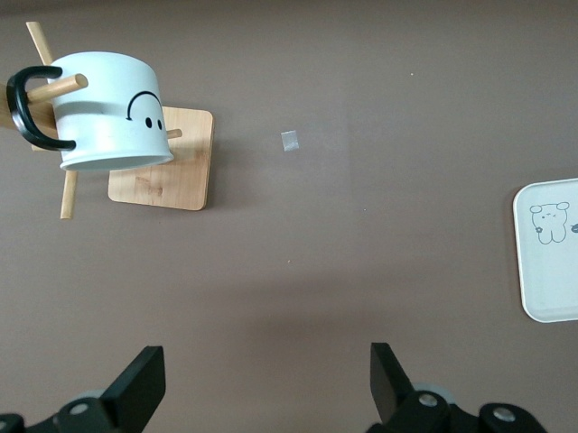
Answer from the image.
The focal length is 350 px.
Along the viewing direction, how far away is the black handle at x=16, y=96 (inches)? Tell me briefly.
About 9.7 inches.

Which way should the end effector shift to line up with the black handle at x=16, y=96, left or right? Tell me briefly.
Should be left.

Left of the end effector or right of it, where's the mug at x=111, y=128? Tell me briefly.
From what I can see, left.

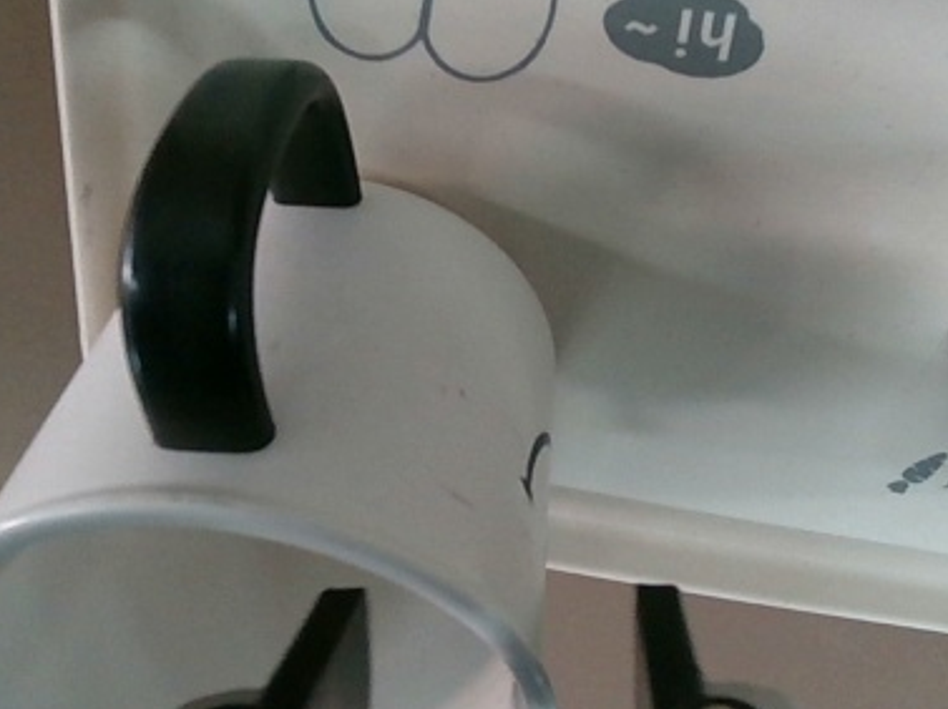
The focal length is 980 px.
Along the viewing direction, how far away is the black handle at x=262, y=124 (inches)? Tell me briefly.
About 4.9 inches.

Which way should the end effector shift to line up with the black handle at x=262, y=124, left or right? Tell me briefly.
Should be left.

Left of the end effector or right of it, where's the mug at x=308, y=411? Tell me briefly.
From what I can see, left.

